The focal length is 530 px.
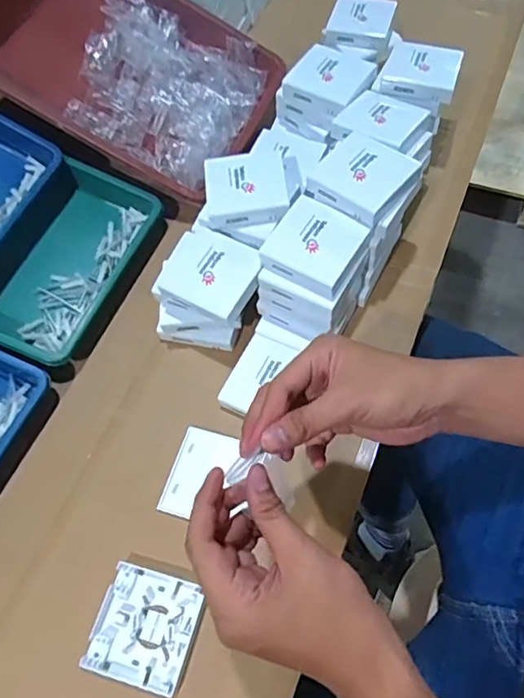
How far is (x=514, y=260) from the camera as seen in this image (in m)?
1.440

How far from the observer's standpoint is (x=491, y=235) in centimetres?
147.6

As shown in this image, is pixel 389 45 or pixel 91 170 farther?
pixel 389 45

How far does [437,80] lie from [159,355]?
0.447 metres

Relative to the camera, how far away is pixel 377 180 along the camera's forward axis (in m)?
0.507

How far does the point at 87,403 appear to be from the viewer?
587mm

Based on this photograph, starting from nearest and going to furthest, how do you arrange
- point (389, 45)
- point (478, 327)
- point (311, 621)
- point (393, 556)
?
point (311, 621) → point (389, 45) → point (393, 556) → point (478, 327)

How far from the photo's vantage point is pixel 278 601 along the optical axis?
299mm

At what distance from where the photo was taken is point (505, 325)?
1.358m

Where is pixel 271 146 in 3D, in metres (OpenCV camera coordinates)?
(0.013, -0.230, 0.595)

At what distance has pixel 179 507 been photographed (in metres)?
0.521

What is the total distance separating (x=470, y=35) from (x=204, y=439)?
0.716 m

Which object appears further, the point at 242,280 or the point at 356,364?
the point at 242,280

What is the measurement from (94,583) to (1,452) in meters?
0.163

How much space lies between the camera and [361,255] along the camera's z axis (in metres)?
0.525

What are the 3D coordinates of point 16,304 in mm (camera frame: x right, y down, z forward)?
(-272, -50, 614)

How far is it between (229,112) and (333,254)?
1.024 feet

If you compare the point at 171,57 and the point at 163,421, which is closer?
the point at 163,421

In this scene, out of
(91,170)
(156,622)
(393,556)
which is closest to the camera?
(156,622)

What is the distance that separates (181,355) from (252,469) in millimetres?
276

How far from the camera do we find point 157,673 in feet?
1.521

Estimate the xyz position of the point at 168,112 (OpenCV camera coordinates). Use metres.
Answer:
(-0.117, -0.303, 0.680)

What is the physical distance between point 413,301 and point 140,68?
45.9 cm
